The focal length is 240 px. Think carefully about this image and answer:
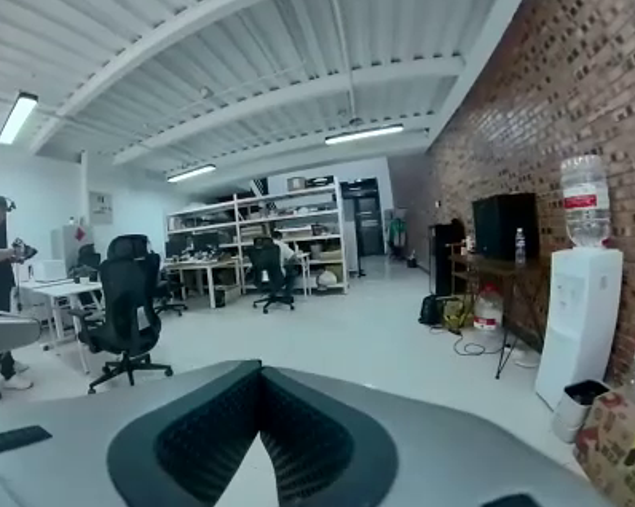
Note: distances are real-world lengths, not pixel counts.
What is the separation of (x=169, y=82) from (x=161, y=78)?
0.354ft

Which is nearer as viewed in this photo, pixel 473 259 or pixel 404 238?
pixel 473 259

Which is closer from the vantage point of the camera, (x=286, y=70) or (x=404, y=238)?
(x=286, y=70)

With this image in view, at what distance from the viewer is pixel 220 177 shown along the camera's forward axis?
488.8cm

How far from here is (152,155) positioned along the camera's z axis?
3651 millimetres

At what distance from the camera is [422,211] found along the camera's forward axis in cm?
567.3

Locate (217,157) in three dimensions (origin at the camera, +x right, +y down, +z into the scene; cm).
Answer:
(-205.9, -206.7, 455.9)

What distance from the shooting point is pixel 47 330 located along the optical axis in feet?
6.41

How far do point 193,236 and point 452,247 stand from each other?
14.370 ft

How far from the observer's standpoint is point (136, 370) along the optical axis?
1588 millimetres

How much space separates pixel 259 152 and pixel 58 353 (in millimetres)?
4585

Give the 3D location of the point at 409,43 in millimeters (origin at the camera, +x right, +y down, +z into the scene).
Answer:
(1111, -2202, 2079)

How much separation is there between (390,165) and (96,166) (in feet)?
19.94

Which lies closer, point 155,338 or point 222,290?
point 155,338

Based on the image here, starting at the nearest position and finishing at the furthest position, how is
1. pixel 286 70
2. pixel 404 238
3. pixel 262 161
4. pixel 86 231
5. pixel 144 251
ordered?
pixel 144 251
pixel 286 70
pixel 86 231
pixel 262 161
pixel 404 238

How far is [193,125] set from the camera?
2.91 m

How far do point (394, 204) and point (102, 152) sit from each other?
20.556 ft

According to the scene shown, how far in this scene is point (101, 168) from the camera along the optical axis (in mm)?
3036

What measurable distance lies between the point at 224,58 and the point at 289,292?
332.5 cm

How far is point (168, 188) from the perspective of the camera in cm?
463.2

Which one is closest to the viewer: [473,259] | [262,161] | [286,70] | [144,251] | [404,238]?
[144,251]

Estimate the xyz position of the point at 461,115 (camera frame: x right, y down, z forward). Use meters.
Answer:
(1.897, -1.673, 2.672)

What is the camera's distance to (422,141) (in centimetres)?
429.1
